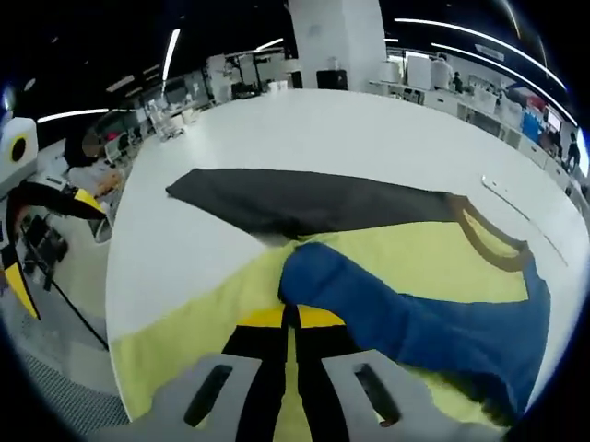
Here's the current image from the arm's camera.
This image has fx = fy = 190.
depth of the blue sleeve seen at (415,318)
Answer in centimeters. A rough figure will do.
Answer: 11
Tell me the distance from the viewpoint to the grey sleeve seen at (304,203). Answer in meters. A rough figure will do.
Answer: 0.22
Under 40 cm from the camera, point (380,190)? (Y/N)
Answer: Y
